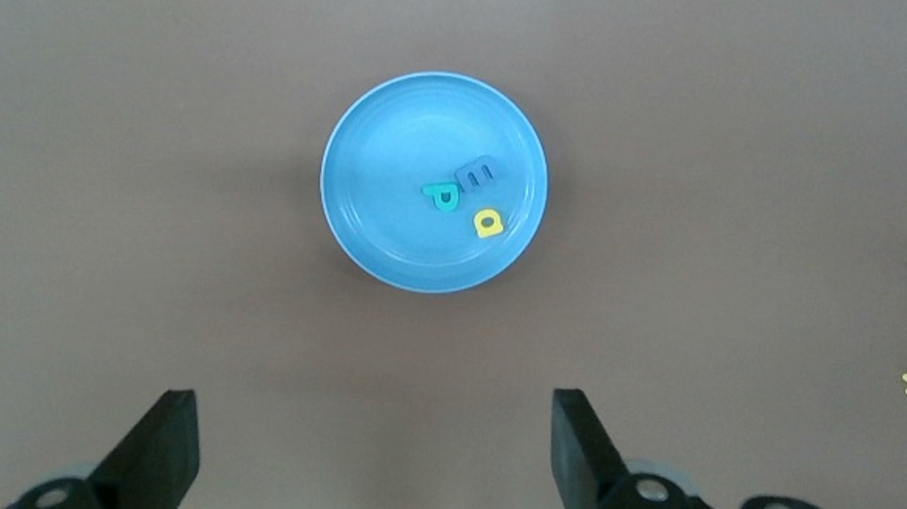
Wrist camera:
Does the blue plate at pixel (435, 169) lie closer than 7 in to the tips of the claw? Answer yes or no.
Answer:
no
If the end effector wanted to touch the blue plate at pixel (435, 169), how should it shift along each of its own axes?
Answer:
right by 1.1 in; up by 1.4 in; forward by 15.0 in
